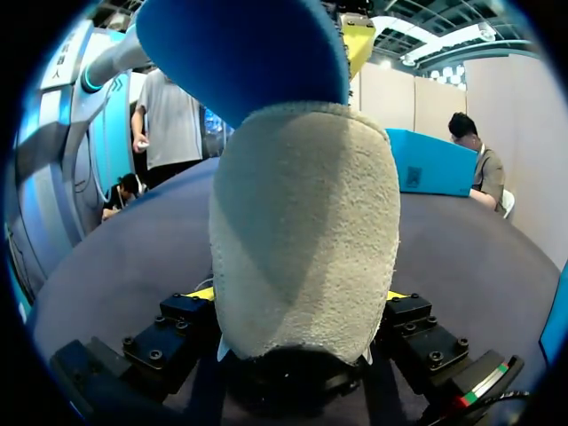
Depth estimate for the point at (174,340), please. [mm] Roughly is fine.
48
Kindly provide the distance between the point at (349,261) and the point at (397,303). [mm] Roughly is fine.
46
Who is nearer to the camera, the point at (256,171) or the point at (434,273)?
point at (256,171)
Compare the point at (397,303) with the point at (358,79): which one is closer to the camera?
point at (397,303)
How far is the point at (434,273) located from the point at (174,340)? [mm] Roughly is fine.
212
